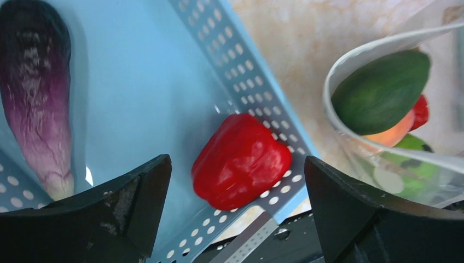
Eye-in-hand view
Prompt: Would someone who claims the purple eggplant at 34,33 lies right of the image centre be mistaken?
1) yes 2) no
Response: 1

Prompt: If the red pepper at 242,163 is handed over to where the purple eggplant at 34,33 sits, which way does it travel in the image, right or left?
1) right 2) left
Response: 2

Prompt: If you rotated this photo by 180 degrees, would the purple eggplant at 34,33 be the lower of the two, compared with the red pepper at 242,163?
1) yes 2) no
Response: 1

